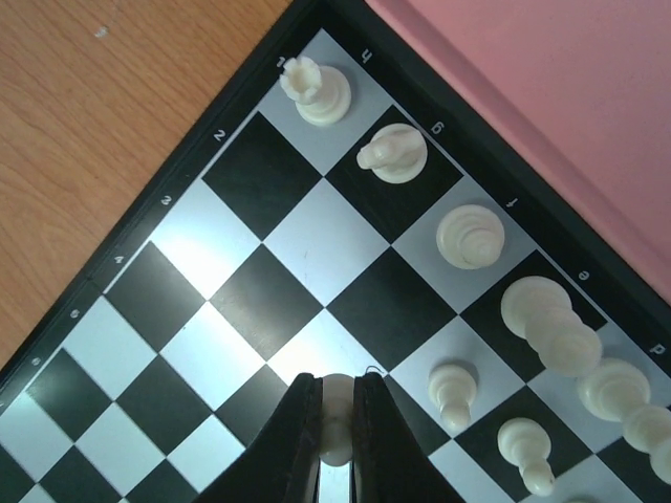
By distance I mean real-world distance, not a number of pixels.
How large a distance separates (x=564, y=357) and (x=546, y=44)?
0.323 feet

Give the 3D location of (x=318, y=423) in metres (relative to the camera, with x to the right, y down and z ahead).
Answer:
(-0.004, 0.036, 0.085)

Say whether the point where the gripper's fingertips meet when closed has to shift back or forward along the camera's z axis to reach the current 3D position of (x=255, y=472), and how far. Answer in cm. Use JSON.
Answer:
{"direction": "back", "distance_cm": 4.1}

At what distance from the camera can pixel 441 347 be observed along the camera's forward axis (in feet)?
0.447

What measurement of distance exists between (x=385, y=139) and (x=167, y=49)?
107 millimetres

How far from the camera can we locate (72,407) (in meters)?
0.174

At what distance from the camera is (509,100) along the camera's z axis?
13.3 centimetres

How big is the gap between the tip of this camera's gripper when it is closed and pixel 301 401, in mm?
22

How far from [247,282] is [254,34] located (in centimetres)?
9.1

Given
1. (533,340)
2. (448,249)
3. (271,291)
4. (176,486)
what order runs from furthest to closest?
1. (176,486)
2. (271,291)
3. (448,249)
4. (533,340)

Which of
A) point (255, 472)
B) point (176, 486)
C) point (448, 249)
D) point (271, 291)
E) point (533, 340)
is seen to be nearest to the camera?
point (255, 472)

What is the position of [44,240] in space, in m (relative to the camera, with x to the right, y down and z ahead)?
(-0.131, -0.005, 0.183)

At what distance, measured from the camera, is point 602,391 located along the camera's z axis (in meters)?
0.119

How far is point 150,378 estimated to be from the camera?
163 millimetres

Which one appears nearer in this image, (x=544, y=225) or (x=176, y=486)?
(x=544, y=225)

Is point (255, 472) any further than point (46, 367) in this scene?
No

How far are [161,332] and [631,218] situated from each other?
170mm

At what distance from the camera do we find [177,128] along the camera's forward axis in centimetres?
16.1

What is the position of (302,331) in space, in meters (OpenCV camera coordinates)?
(-0.012, 0.029, 0.146)

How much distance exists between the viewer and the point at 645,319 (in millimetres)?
123

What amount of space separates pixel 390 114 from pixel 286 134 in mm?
34

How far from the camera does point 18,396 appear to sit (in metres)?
0.180

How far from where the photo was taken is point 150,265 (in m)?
0.155

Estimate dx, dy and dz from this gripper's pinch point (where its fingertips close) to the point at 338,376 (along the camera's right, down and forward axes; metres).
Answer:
(-0.001, -0.002, 0.008)

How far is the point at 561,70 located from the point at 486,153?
3.8 centimetres

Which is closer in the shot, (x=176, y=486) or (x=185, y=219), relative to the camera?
(x=185, y=219)

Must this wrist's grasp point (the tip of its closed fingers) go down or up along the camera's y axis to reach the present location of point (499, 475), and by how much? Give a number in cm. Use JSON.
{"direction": "down", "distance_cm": 4.3}
